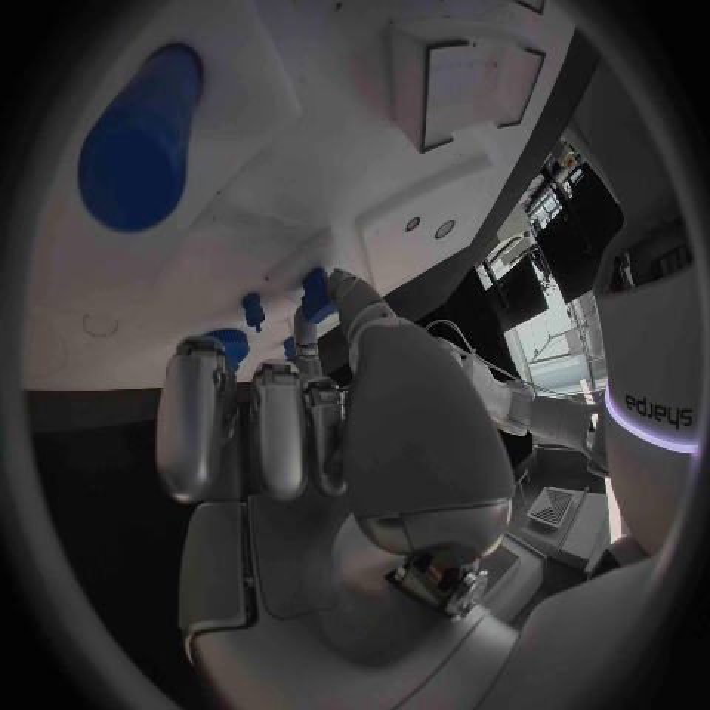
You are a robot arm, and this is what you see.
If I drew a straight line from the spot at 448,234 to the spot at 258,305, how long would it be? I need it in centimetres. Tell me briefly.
Estimated: 18.6 cm.
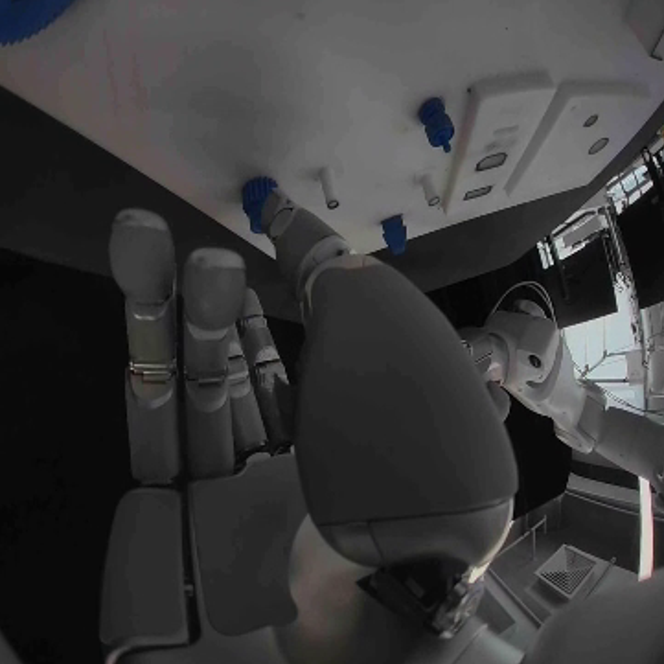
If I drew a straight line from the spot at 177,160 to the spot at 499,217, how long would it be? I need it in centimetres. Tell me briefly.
Estimated: 33.0 cm.
